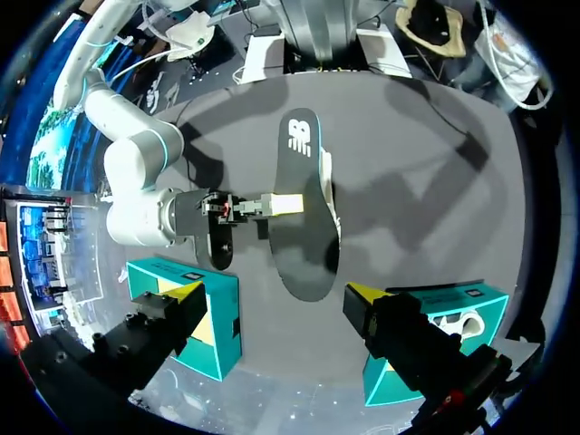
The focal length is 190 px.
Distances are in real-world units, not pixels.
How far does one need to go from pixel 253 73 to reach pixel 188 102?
1.254 ft

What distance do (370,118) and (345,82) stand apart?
14.0 cm

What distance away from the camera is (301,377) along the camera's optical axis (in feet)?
1.480

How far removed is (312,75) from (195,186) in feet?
1.631

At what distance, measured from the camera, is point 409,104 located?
1.263 ft

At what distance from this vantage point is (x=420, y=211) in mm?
388

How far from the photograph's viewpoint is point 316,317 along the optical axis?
17.65 inches

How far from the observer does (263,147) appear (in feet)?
1.622

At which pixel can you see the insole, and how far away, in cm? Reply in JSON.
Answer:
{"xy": [304, 236], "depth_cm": 23.8}

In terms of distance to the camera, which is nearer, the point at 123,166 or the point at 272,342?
the point at 123,166

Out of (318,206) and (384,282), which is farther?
(384,282)

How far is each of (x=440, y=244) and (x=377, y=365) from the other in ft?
1.123

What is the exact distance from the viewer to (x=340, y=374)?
421 millimetres

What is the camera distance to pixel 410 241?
1.290 feet

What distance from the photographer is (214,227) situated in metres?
0.240

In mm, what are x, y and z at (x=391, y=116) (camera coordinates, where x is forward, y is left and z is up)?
(403, -288, 269)

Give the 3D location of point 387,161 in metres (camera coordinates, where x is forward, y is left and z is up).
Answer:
(0.410, -0.256, 0.136)

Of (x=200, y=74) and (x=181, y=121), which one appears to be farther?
(x=200, y=74)
